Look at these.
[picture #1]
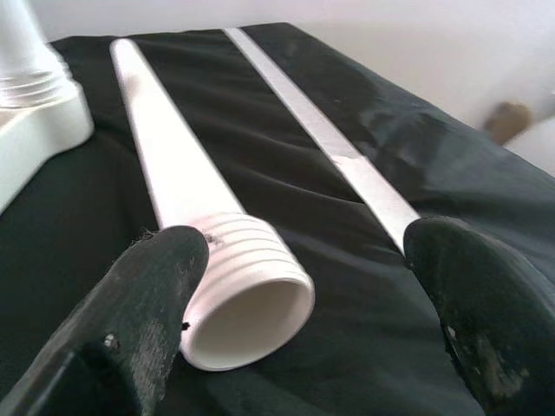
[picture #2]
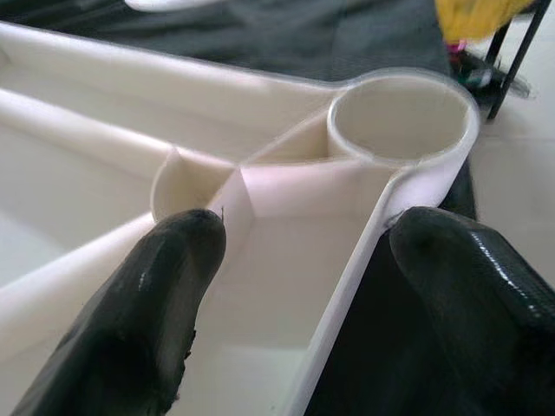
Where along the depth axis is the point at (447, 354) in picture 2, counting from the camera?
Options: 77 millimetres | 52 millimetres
77 millimetres
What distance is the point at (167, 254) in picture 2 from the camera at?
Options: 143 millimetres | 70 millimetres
70 millimetres
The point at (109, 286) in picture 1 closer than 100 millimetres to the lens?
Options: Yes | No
Yes
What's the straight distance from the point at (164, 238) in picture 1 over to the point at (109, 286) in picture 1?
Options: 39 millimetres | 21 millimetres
21 millimetres
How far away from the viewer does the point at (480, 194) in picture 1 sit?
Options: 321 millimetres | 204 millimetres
204 millimetres
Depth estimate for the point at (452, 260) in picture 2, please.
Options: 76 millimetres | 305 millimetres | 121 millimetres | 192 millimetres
76 millimetres
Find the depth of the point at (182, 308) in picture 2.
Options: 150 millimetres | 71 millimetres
71 millimetres
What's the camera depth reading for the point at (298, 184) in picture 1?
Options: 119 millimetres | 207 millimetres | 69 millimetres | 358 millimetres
207 millimetres
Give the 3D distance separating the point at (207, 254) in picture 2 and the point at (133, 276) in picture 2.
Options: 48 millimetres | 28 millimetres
28 millimetres
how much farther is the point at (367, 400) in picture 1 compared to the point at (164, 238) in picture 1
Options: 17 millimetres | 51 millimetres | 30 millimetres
30 millimetres
